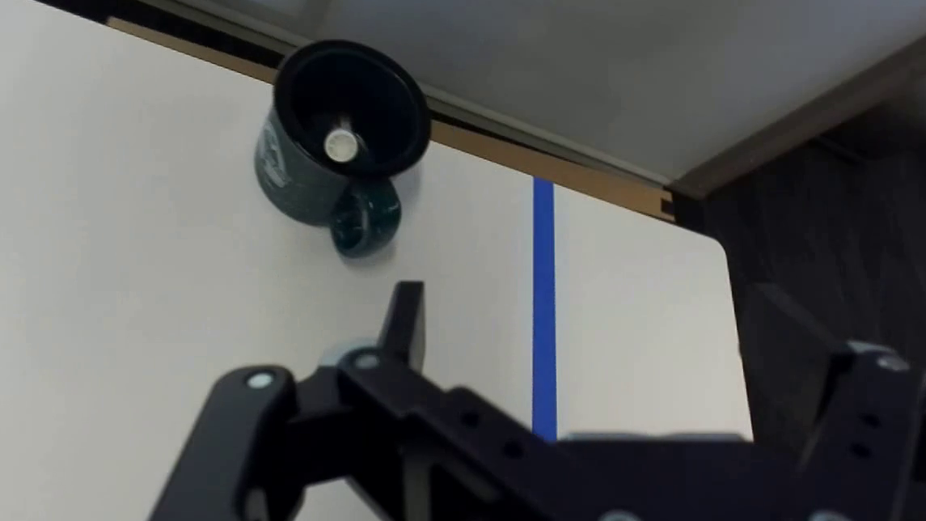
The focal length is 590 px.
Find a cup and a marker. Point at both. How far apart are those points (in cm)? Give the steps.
Cup: at (300, 177), depth ≈ 37.6 cm
Marker: at (342, 145), depth ≈ 34.9 cm
Gap in the image plane ≈ 3.6 cm
Depth gap = 37.6 - 34.9 = 2.7 cm
Straight-line distance = √(gap in the image plane² + depth gap²) = √(3.6² + 2.7²) = 4.5 cm
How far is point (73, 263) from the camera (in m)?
0.349
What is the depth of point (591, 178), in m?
1.779
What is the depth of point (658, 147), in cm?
175.6
